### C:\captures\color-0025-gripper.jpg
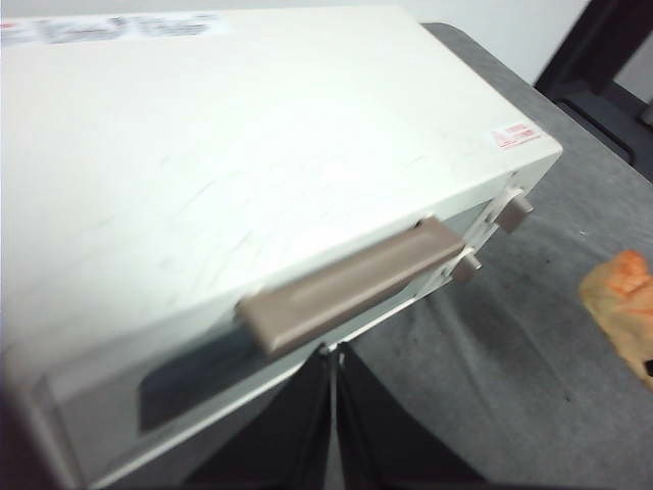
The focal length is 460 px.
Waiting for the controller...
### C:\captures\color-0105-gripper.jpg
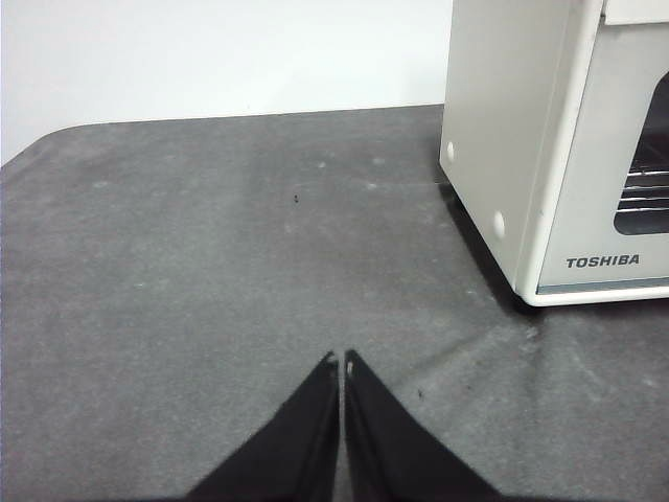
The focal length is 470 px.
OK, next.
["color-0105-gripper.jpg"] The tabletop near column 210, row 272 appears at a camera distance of 37.4 cm.
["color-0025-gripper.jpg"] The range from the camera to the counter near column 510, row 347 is 48.9 cm.
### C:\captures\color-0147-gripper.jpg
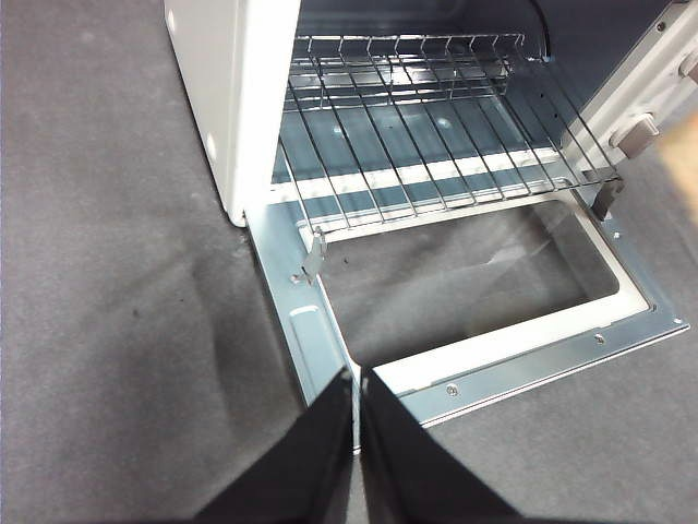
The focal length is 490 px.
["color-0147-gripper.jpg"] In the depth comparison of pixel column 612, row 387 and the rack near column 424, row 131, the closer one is pixel column 612, row 387.
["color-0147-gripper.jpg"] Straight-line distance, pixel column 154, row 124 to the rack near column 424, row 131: 23.1 cm.
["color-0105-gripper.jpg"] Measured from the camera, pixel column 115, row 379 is 28.4 cm away.
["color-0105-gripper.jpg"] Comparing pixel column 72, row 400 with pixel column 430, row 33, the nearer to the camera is pixel column 72, row 400.
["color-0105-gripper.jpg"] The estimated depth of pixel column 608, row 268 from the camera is 27.1 cm.
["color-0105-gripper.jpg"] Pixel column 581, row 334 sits 29.8 cm from the camera.
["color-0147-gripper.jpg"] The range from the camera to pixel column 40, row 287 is 30.8 cm.
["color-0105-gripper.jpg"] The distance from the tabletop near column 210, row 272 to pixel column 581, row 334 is 26.7 cm.
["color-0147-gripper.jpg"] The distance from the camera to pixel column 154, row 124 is 39.6 cm.
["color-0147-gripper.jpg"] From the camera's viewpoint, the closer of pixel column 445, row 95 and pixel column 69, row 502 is pixel column 69, row 502.
